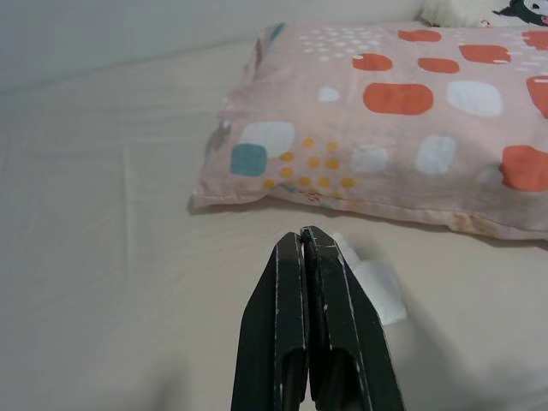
Operator: Please tell me the depth of the spot at (118, 324) as seen from the camera. In inches, please.
Robot: 16.6 inches
Operator: Locate the tissue and estimate the distance from the camera (inches).
Robot: (371, 282), 15.7 inches
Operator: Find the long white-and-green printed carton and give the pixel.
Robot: long white-and-green printed carton not found
